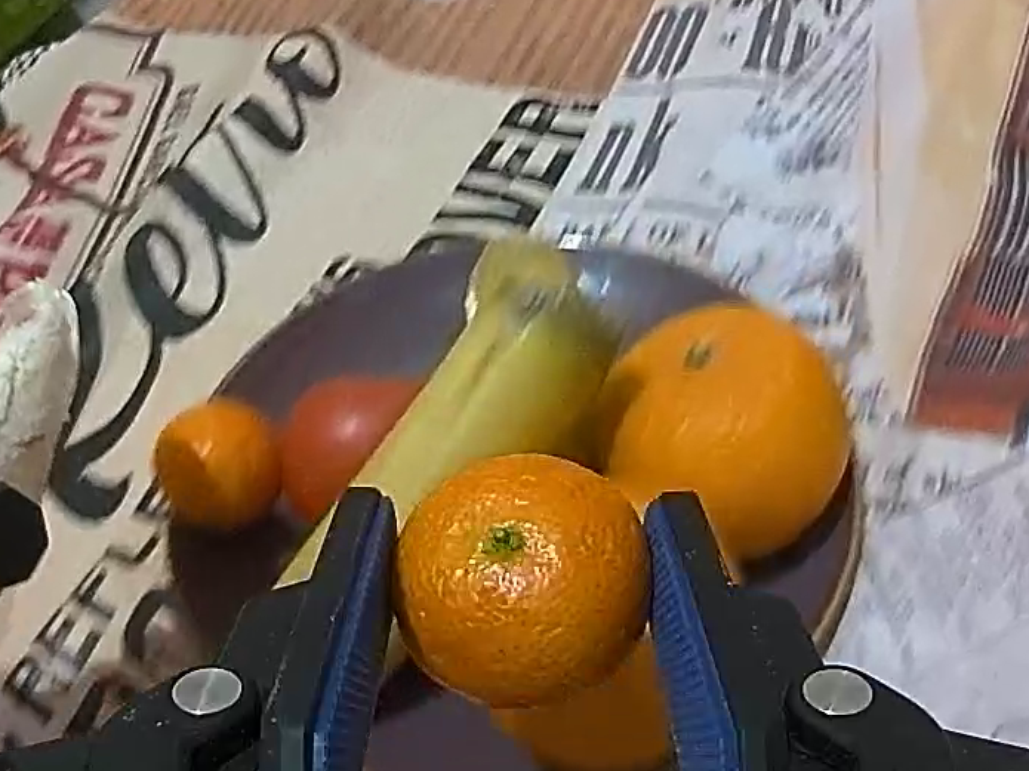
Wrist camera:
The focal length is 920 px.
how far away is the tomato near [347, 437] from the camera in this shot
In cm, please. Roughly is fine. about 23 cm
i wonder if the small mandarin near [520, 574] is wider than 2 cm yes
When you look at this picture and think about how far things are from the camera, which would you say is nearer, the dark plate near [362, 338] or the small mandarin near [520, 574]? the small mandarin
